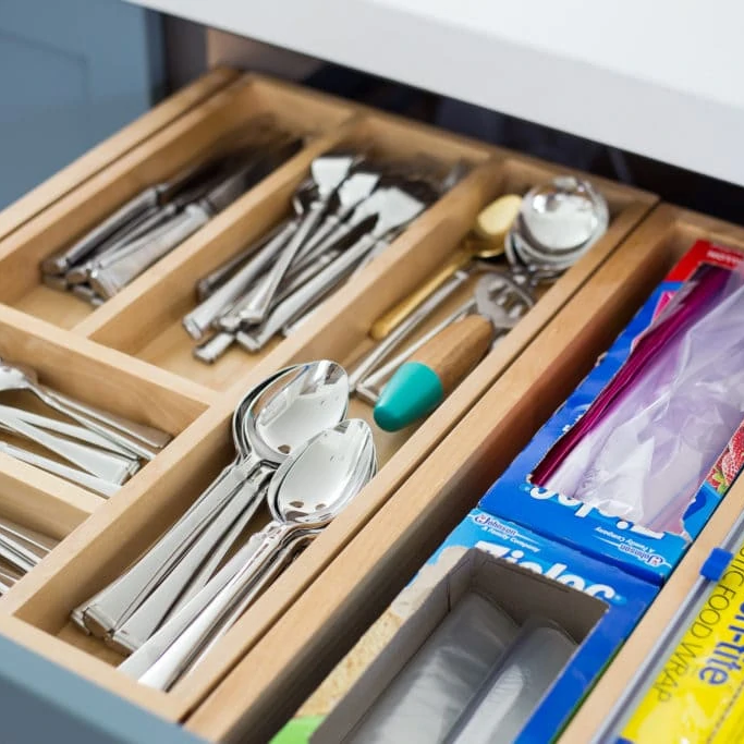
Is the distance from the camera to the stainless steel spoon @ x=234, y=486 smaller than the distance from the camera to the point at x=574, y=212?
yes
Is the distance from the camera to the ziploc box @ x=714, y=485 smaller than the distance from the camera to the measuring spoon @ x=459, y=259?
yes
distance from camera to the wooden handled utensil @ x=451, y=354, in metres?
0.950 metres
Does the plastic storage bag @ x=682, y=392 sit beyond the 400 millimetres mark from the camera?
yes
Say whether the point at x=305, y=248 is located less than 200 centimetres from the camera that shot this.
yes
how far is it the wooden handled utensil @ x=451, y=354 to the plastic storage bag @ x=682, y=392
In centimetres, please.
12.0 centimetres
